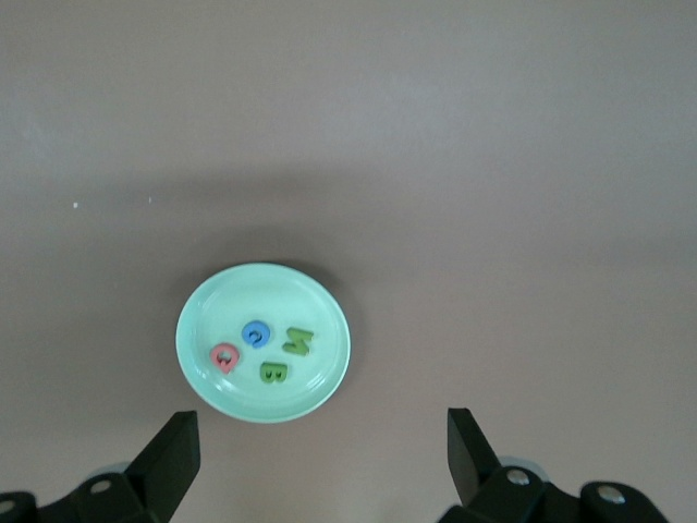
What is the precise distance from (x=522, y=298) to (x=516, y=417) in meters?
0.166

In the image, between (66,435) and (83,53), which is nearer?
(83,53)

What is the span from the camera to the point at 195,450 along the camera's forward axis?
14.7cm

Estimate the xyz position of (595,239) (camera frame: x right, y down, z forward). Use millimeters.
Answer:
(283, -28, 485)

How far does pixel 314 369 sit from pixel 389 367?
9.2 cm

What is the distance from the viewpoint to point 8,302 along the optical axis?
19.03 inches

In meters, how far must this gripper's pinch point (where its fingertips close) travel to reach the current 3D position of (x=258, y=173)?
0.343

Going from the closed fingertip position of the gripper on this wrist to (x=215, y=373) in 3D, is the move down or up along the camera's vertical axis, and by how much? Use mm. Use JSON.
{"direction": "down", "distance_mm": 73}

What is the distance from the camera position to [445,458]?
55.8cm

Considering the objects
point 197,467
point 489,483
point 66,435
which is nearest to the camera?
point 489,483

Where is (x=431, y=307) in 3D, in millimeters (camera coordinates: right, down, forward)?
(96, 53, 502)

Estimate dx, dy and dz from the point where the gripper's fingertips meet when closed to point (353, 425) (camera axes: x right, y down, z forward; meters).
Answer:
(0.014, 0.149, 0.377)

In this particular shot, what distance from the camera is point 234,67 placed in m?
0.427

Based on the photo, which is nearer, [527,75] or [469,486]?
[469,486]

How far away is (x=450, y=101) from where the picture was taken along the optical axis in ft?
1.450

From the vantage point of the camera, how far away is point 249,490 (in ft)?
1.843

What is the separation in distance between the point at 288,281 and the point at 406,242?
0.142m

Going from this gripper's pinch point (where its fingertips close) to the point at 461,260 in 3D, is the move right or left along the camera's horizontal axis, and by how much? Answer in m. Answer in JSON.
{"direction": "right", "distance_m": 0.138}

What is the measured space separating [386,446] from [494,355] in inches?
7.26

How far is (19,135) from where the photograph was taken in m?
0.437

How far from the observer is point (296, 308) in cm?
49.3

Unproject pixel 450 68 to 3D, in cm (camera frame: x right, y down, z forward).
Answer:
(10.3, -20.2, 43.4)

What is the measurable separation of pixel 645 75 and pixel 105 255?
61.9cm

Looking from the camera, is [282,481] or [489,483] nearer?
[489,483]

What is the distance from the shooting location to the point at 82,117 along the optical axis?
435mm

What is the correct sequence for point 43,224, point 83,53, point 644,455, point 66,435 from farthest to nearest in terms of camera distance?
point 644,455 > point 66,435 > point 43,224 > point 83,53

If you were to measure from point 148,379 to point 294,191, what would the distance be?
29.5cm
